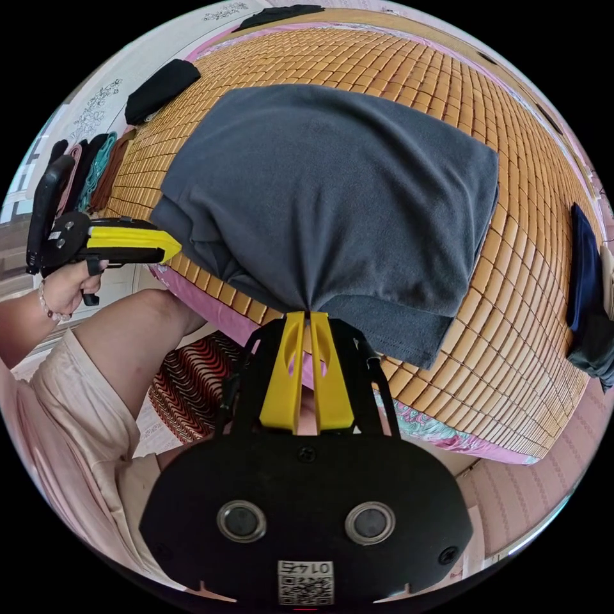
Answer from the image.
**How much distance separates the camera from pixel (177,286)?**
I'd say 29.4 cm.

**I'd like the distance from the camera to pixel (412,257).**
17.5 cm.

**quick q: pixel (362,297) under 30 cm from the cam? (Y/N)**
Y.

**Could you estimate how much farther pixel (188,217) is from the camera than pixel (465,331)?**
6.6 cm.

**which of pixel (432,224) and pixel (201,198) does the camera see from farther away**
My answer is pixel (201,198).

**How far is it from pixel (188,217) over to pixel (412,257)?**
It's about 33.8 cm.

